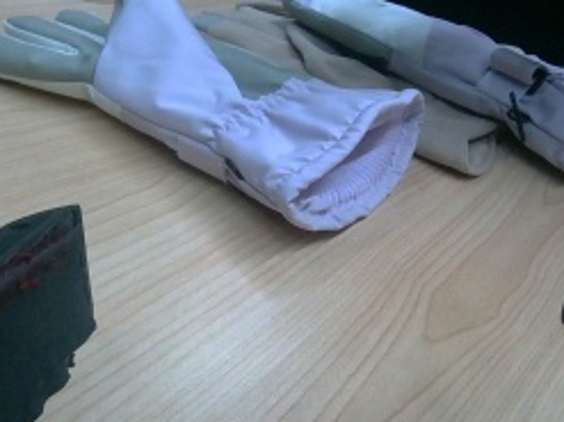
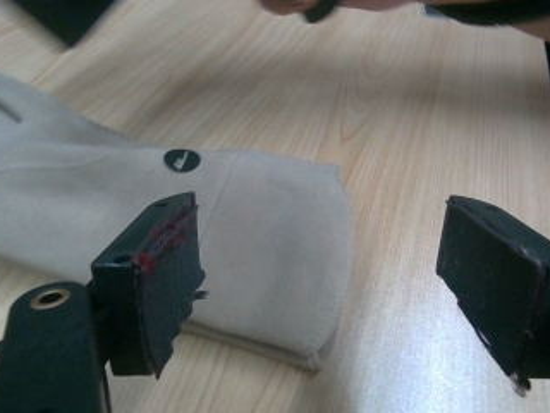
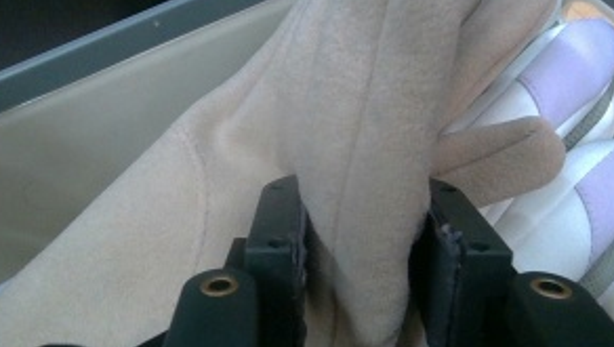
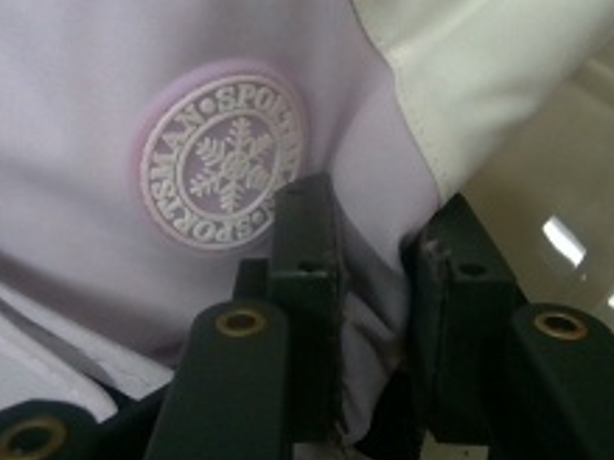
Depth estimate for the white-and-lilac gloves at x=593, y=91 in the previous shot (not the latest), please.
5 inches.
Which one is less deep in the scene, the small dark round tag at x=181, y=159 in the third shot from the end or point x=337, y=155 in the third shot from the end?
The small dark round tag at x=181, y=159 in the third shot from the end.
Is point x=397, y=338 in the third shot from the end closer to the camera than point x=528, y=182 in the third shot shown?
No.
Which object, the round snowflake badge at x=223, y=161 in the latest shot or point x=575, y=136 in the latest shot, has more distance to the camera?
Point x=575, y=136 in the latest shot.
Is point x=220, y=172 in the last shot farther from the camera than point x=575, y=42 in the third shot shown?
No.
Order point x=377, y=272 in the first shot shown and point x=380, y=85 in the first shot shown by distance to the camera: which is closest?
Point x=377, y=272 in the first shot shown.
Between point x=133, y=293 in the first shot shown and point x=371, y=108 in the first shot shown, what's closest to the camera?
Point x=133, y=293 in the first shot shown.
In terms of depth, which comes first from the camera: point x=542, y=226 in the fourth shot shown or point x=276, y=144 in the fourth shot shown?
Point x=276, y=144 in the fourth shot shown.
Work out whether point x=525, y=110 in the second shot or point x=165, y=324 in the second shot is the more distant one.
Point x=525, y=110 in the second shot.
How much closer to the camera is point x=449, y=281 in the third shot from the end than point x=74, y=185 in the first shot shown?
4 inches.
